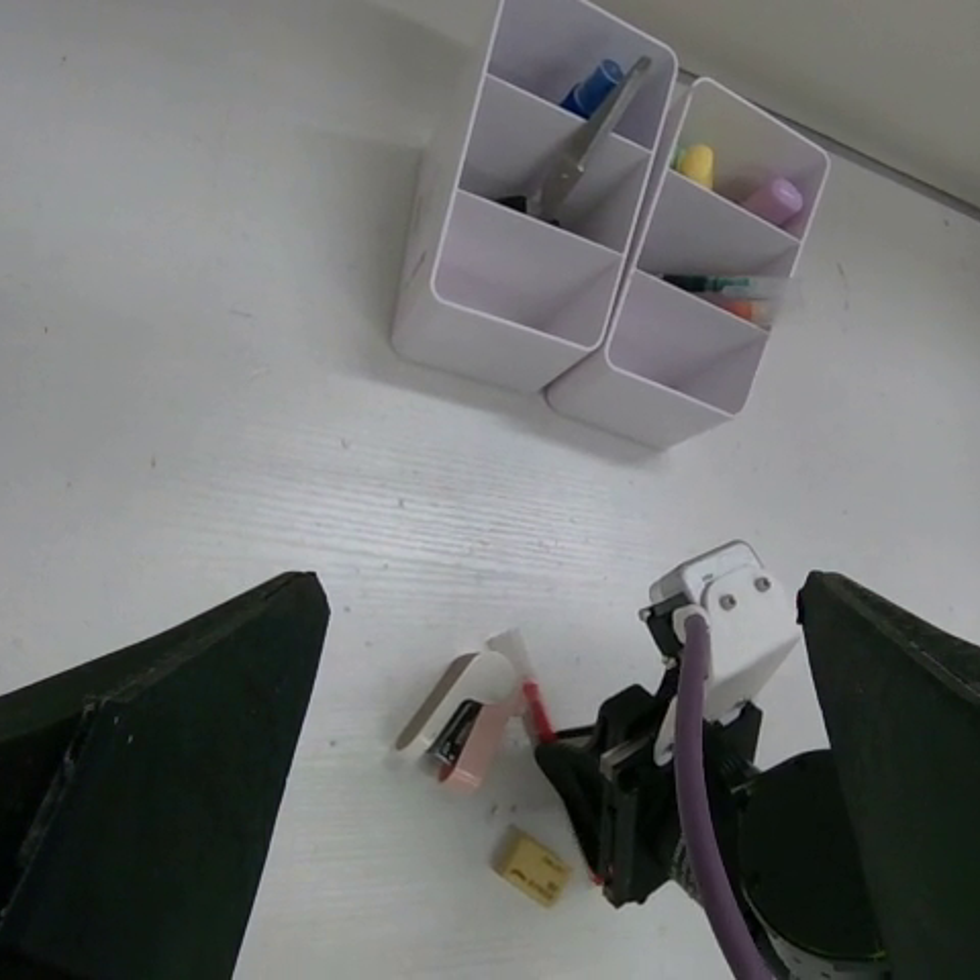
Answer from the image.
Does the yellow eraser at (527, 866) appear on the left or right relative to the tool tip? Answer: Looks like left.
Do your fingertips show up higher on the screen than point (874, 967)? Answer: Yes.
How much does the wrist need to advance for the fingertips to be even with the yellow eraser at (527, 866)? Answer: Roughly 2.6 centimeters ahead of the tips.
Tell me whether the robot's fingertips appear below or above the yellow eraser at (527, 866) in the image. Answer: The robot's fingertips appear above the yellow eraser at (527, 866) in the image.
